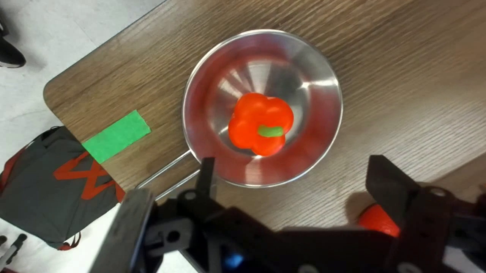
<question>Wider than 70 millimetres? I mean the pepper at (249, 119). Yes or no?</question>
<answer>No</answer>
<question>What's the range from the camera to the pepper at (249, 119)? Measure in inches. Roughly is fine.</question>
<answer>About 9 inches</answer>
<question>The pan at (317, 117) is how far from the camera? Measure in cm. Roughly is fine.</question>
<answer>About 26 centimetres</answer>
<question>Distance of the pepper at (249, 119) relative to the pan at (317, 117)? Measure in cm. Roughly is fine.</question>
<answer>About 7 centimetres</answer>
